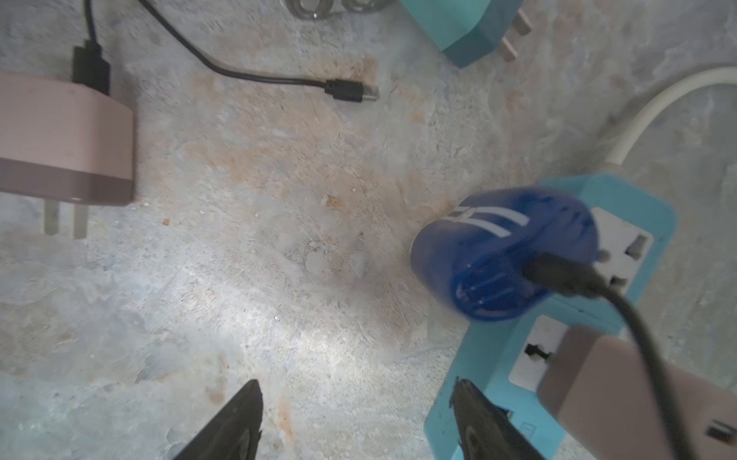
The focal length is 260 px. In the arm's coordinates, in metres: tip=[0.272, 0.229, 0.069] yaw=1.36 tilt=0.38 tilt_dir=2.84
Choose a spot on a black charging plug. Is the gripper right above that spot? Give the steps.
Black charging plug: at (557, 274)
Going straight down, the gripper lands at: (355, 330)
Error right in the image ≈ 0.054 m
Error up in the image ≈ 0.045 m
Image right, in the arm's axes = (cos(yaw), sin(yaw)) = (cos(1.36), sin(1.36)) = (0.209, 0.978)
Image up, in the arm's axes = (-sin(yaw), cos(yaw)) = (-0.978, 0.209)
Move = error right × image right + error up × image up = 0.054 × (0.209, 0.978) + 0.045 × (-0.978, 0.209) = (-0.033, 0.062) m
New position = tip + move = (0.272, 0.229) + (-0.033, 0.062) = (0.239, 0.291) m
Distance to move = √((-0.033)² + 0.062²) = 0.070 m
Lined up (within 0.02 m)? 0.070 ≥ 0.02, so no
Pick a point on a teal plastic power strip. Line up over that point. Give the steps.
Teal plastic power strip: at (486, 350)
Going straight down, the gripper lands at: (355, 330)
Error right in the image ≈ 0.066 m
Error up in the image ≈ -0.001 m
Image right, in the arm's axes = (cos(yaw), sin(yaw)) = (cos(1.36), sin(1.36)) = (0.209, 0.978)
Image up, in the arm's axes = (-sin(yaw), cos(yaw)) = (-0.978, 0.209)
Move = error right × image right + error up × image up = 0.066 × (0.209, 0.978) + (-0.001) × (-0.978, 0.209) = (0.015, 0.064) m
New position = tip + move = (0.272, 0.229) + (0.015, 0.064) = (0.287, 0.293) m
Distance to move = √(0.015² + 0.064²) = 0.066 m
Already lined up (within 0.02 m)? 0.066 ≥ 0.02, so no
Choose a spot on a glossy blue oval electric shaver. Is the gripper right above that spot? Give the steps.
Glossy blue oval electric shaver: at (489, 255)
Going straight down, the gripper lands at: (355, 330)
Error right in the image ≈ 0.040 m
Error up in the image ≈ 0.049 m
Image right, in the arm's axes = (cos(yaw), sin(yaw)) = (cos(1.36), sin(1.36)) = (0.209, 0.978)
Image up, in the arm's axes = (-sin(yaw), cos(yaw)) = (-0.978, 0.209)
Move = error right × image right + error up × image up = 0.040 × (0.209, 0.978) + 0.049 × (-0.978, 0.209) = (-0.040, 0.049) m
New position = tip + move = (0.272, 0.229) + (-0.040, 0.049) = (0.232, 0.278) m
Distance to move = √((-0.040)² + 0.049²) = 0.063 m
Lined up (within 0.02 m)? 0.063 ≥ 0.02, so no
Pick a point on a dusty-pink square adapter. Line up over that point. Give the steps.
Dusty-pink square adapter: at (606, 397)
Going straight down, the gripper lands at: (355, 330)
Error right in the image ≈ 0.092 m
Error up in the image ≈ -0.001 m
Image right, in the arm's axes = (cos(yaw), sin(yaw)) = (cos(1.36), sin(1.36)) = (0.209, 0.978)
Image up, in the arm's axes = (-sin(yaw), cos(yaw)) = (-0.978, 0.209)
Move = error right × image right + error up × image up = 0.092 × (0.209, 0.978) + (-0.001) × (-0.978, 0.209) = (0.020, 0.090) m
New position = tip + move = (0.272, 0.229) + (0.020, 0.090) = (0.292, 0.319) m
Distance to move = √(0.020² + 0.090²) = 0.092 m
Already lined up (within 0.02 m)? 0.092 ≥ 0.02, so no
